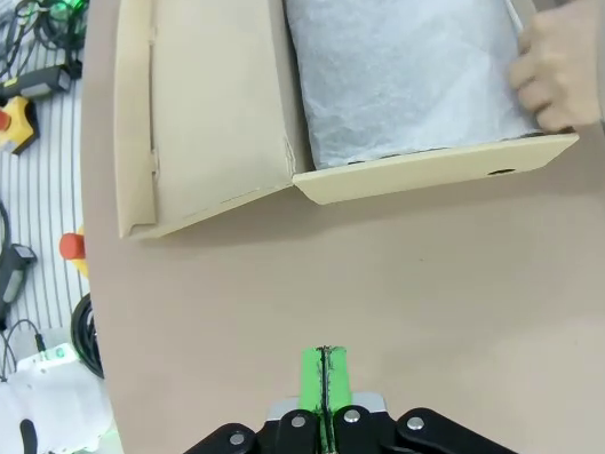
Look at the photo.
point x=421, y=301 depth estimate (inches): 14.5
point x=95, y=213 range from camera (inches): 20.1
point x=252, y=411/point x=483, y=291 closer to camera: point x=483, y=291
